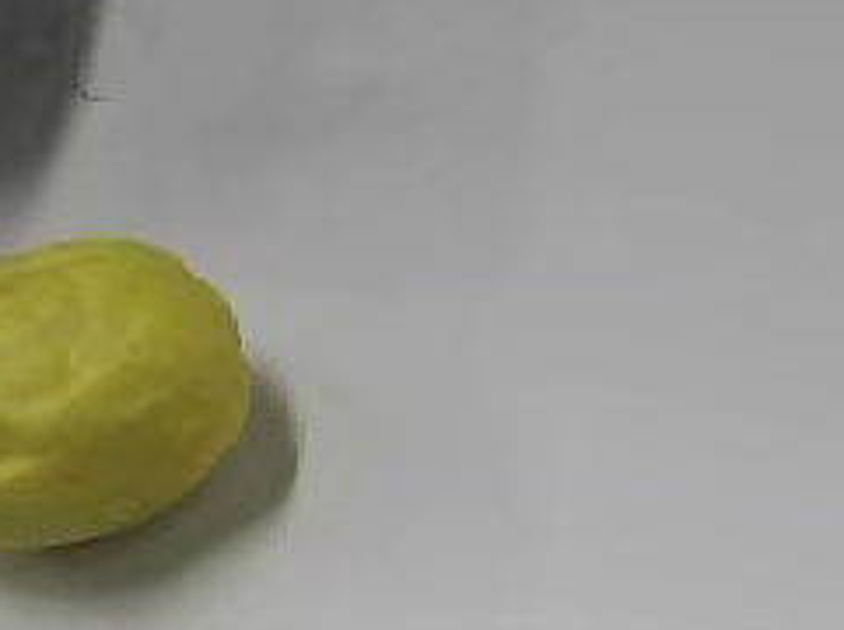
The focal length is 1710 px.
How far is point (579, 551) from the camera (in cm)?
39.0
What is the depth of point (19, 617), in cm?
37.7
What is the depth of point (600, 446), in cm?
40.3
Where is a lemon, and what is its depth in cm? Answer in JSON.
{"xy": [54, 397], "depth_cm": 34.0}
